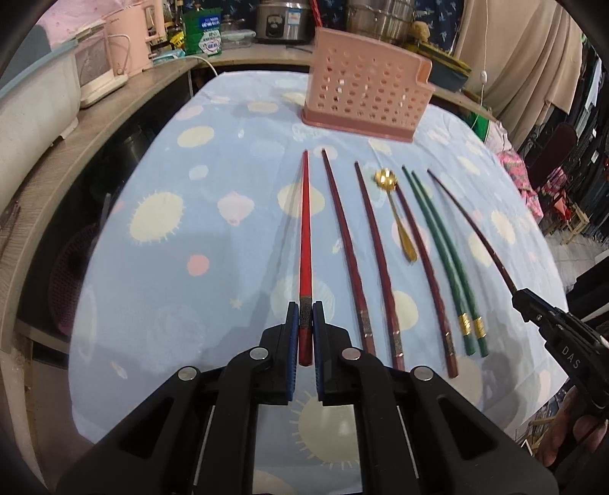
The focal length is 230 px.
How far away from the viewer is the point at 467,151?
36.5 cm

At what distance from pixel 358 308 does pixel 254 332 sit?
8.1 cm

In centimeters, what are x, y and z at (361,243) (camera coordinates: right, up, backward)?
(5.0, 0.3, -20.7)

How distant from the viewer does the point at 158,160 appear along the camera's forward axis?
23.7 centimetres

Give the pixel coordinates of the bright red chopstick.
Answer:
[304,228]

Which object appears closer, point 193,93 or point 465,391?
point 465,391

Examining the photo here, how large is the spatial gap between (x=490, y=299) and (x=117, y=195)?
69.7cm

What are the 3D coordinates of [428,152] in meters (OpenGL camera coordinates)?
(0.199, 0.152, -0.318)

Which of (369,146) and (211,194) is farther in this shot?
(369,146)

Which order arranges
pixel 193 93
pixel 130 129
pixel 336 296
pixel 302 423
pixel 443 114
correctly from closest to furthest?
pixel 302 423, pixel 336 296, pixel 130 129, pixel 443 114, pixel 193 93

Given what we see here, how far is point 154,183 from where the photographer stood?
0.217m

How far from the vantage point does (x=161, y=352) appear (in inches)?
5.31

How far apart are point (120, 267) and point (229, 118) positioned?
252mm

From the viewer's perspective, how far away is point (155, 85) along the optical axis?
0.306 metres

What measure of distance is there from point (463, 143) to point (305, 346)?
0.520 meters

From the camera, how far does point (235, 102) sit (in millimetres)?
323

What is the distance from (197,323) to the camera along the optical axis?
152 mm

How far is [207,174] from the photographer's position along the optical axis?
0.755 feet
